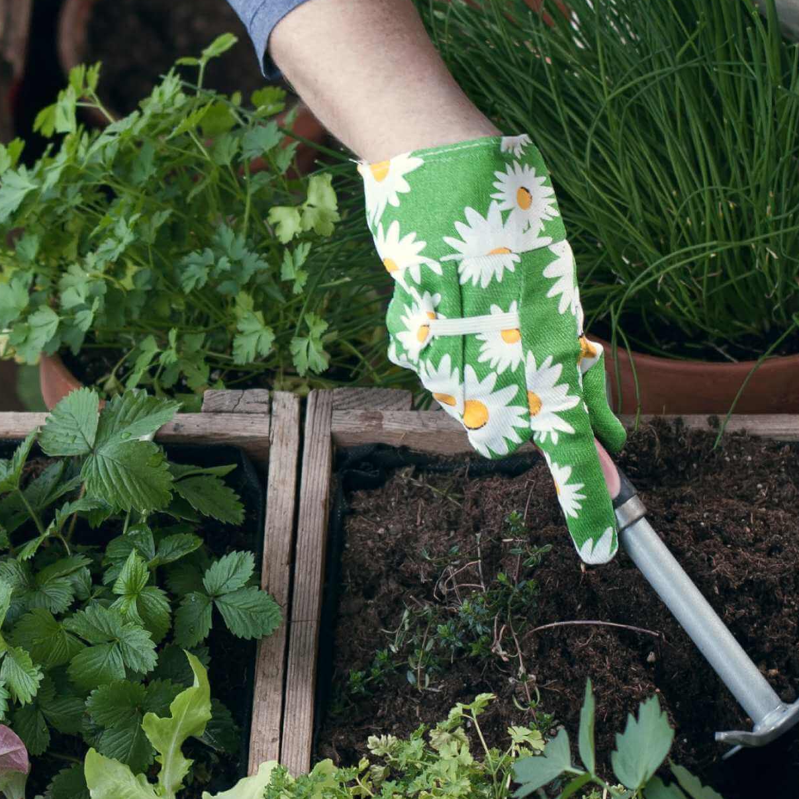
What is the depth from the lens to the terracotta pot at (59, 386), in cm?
111.4
